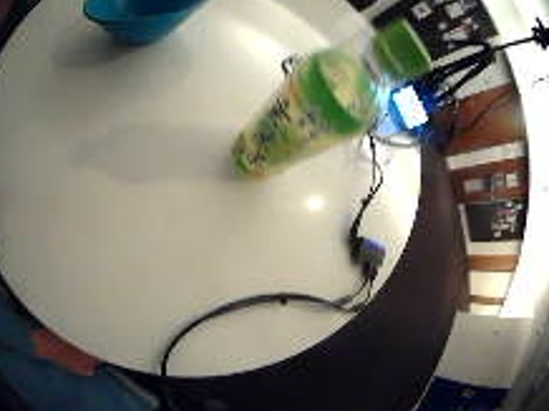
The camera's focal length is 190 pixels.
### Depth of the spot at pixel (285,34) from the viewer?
Approximately 0.312 metres

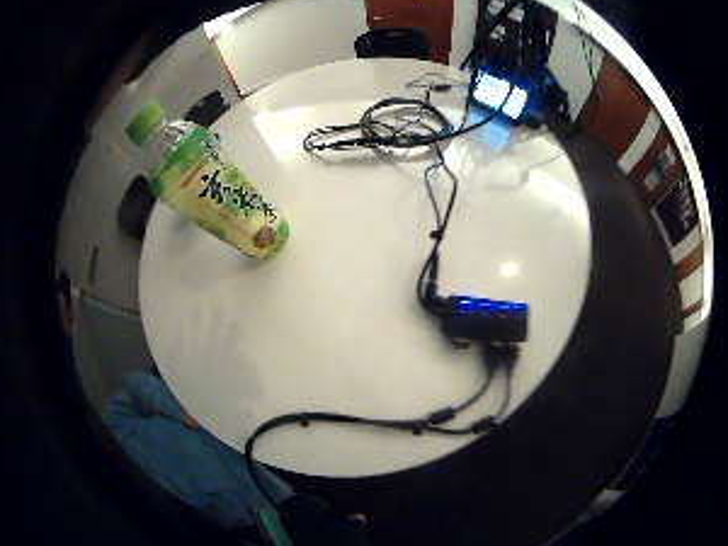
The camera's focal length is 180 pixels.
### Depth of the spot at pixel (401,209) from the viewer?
Approximately 0.210 metres

